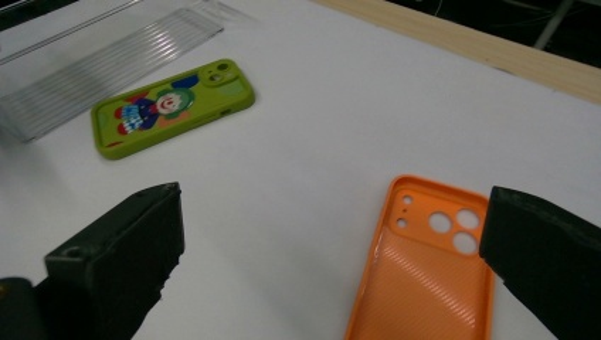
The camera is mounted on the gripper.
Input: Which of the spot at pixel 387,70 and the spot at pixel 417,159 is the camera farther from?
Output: spot at pixel 387,70
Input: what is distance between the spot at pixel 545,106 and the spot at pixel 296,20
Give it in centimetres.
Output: 28.8
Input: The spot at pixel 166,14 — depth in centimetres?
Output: 42.6
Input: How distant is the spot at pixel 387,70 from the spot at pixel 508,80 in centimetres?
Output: 11.6
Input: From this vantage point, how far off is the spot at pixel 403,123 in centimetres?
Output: 27.8
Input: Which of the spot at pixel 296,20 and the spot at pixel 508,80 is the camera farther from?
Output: spot at pixel 296,20
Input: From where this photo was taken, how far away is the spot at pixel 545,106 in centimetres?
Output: 27.7
